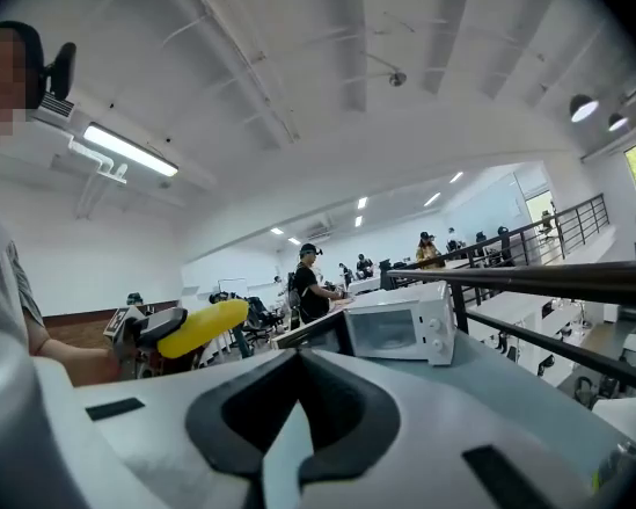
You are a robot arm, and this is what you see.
pixel (379, 142) z distance from camera	238 centimeters
farther one between pixel (422, 150) and pixel (356, 288)	Pixel (356, 288)
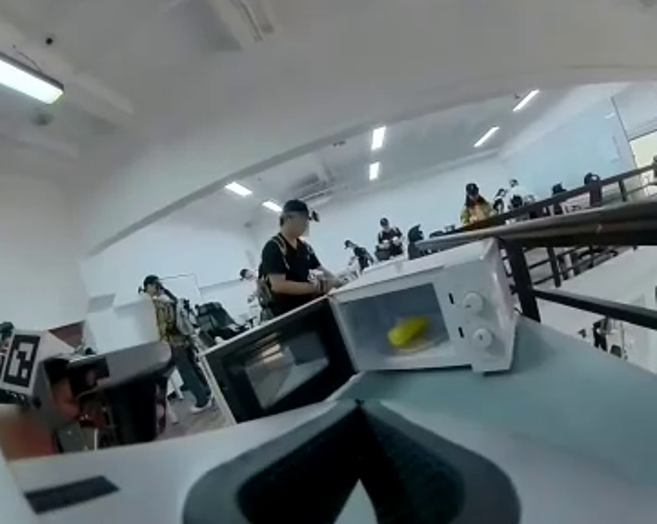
pixel (228, 262) z distance from camera	575 centimeters
farther one between pixel (576, 230) and pixel (508, 88)	Pixel (508, 88)
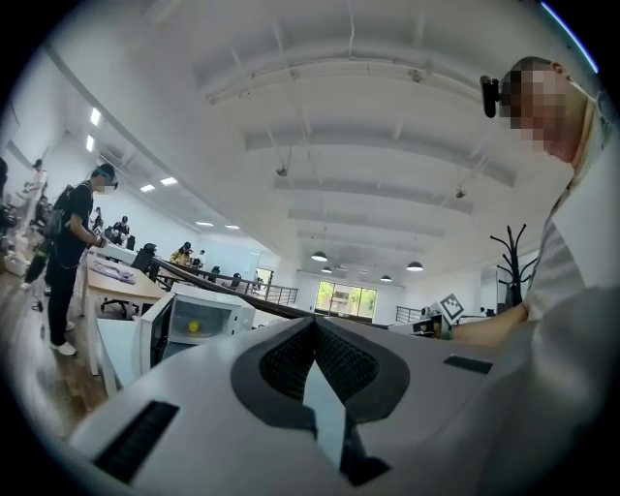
pixel (445, 219) z distance from camera	334 centimeters
farther one between pixel (181, 263) and pixel (379, 134)	Pixel (181, 263)
